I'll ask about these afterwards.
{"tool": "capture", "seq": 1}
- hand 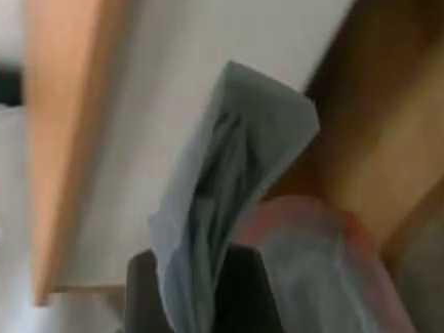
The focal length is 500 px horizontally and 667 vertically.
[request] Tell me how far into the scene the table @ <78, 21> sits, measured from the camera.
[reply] Looks like 11.6 inches.
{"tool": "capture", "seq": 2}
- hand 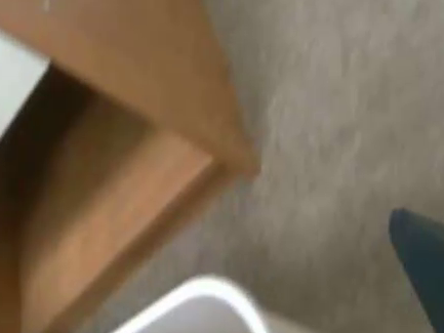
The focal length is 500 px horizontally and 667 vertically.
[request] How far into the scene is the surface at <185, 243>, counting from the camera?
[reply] Roughly 24.2 inches.
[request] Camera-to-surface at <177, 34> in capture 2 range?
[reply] It's roughly 22.5 inches from the lens.
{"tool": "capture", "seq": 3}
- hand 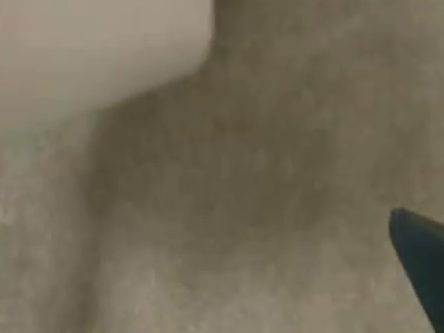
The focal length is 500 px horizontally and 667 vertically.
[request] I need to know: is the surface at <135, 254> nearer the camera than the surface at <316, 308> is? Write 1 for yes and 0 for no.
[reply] 0
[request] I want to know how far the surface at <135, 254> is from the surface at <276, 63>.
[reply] About 7.8 inches, straight-line.
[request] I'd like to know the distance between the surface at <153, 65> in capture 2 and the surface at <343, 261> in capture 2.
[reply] Straight line: 9.1 inches.
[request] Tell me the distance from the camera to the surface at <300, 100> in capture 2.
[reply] It's roughly 22.2 inches from the lens.
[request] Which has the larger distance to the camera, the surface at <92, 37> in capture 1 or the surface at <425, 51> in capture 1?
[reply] Probably the surface at <425, 51> in capture 1.
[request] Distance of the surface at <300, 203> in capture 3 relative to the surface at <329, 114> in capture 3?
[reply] The distance is about 2.6 inches.
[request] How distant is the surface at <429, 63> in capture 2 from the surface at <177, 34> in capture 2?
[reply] It comes to 10.1 inches.
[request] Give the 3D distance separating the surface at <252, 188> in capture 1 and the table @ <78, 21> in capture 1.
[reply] It comes to 8.4 inches.
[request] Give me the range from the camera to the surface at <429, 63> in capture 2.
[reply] The surface at <429, 63> in capture 2 sits about 19.4 inches away.
